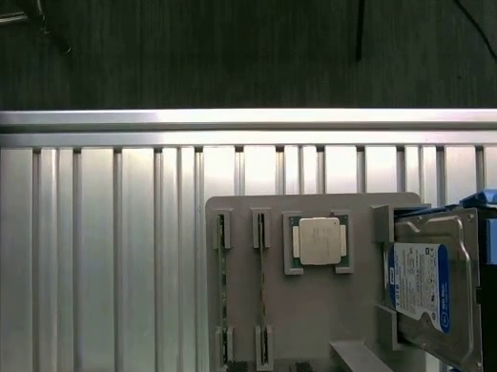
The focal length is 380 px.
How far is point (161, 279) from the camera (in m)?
0.364
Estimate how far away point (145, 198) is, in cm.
36.6
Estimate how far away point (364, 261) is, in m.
0.360
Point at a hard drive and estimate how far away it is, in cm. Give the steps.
Location: (450, 295)
Edges: (451, 365), (453, 208)
Size in pixels = sqrt((453 - 451)^2 + (365 - 208)^2) = 157 px
Actual size ≈ 10.2 cm
Depth = focal length * actual size / size in pixels = 380 * 10.2 / 157 = 24.7 cm
